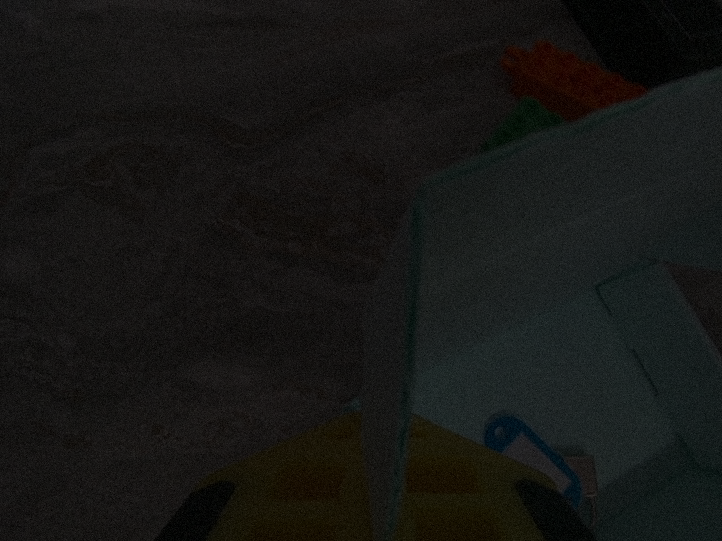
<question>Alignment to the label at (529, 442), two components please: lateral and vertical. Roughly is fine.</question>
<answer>7 cm to the right, 8 cm down</answer>
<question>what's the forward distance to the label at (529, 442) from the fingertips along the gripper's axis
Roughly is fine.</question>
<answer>8 cm</answer>
